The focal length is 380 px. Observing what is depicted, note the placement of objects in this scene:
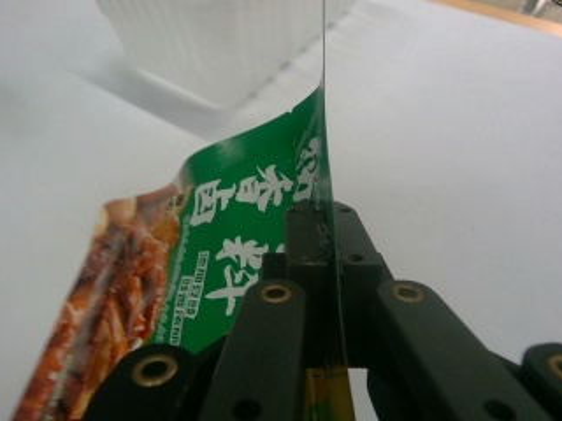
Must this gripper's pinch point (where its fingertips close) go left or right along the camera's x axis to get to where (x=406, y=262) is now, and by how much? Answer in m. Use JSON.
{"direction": "right", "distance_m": 0.063}

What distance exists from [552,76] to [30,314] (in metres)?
0.415

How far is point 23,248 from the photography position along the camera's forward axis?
0.249 metres

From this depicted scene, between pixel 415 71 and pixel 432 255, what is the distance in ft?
0.583

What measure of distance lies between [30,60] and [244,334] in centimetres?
42.3

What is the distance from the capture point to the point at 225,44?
0.840ft

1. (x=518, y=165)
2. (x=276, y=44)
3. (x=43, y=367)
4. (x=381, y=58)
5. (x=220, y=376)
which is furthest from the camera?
(x=381, y=58)

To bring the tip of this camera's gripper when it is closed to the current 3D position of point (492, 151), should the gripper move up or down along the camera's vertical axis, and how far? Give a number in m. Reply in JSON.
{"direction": "up", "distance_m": 0.048}

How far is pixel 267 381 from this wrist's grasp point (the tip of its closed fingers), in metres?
0.064

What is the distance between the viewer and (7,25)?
0.410 meters

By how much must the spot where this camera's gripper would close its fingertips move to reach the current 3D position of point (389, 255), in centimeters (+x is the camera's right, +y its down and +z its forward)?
(5.4, 2.0, 11.3)

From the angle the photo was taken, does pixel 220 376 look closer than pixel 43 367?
Yes

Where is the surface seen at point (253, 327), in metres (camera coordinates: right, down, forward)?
(-0.004, 0.019, 0.063)

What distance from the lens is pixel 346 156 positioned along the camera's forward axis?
0.272 meters

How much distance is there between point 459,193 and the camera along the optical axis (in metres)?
0.247

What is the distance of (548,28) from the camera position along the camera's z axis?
14.41 inches

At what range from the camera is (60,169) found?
0.938 feet

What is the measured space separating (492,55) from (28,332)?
0.402 m

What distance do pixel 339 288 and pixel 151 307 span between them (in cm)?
16.3

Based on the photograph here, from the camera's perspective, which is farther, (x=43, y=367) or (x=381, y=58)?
(x=381, y=58)

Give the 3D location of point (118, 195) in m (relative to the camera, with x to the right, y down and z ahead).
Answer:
(-0.114, -0.010, 0.268)

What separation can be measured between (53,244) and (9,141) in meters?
0.120

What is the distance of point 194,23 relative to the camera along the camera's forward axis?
242mm

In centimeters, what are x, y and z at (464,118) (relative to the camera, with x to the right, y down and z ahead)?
(13.9, -7.0, 28.6)

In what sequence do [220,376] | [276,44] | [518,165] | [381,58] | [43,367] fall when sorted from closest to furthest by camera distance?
[220,376]
[43,367]
[518,165]
[276,44]
[381,58]

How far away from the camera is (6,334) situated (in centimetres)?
21.7

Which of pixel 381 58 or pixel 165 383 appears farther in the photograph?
pixel 381 58
